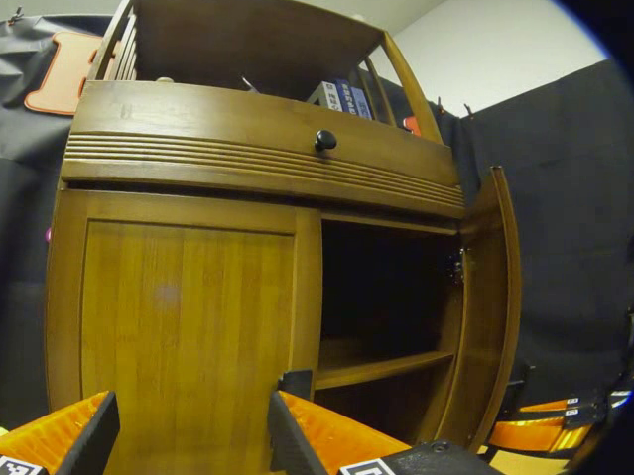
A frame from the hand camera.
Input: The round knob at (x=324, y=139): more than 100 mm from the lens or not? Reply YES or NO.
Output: YES
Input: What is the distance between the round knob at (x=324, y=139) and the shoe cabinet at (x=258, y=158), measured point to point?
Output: Roughly 40 mm.
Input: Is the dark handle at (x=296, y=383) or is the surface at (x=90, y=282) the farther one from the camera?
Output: Looks like the dark handle at (x=296, y=383).
